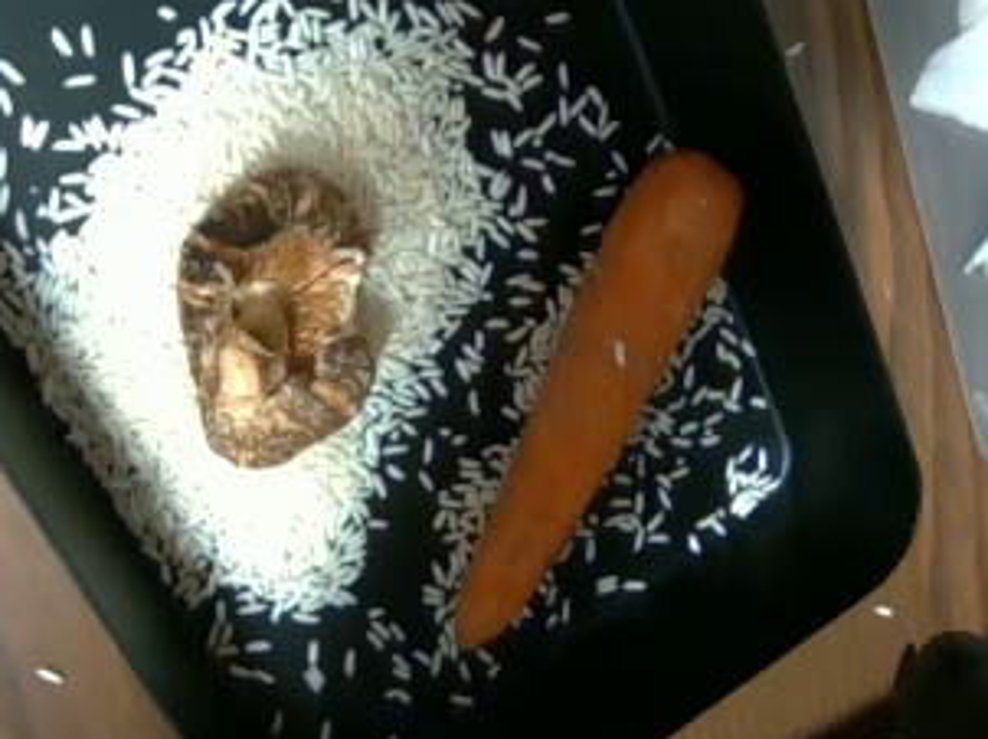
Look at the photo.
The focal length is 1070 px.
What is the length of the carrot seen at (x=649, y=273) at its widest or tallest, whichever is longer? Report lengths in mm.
135 mm

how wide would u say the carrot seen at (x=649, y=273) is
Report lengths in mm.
24 mm

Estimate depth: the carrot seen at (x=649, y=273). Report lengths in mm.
251 mm

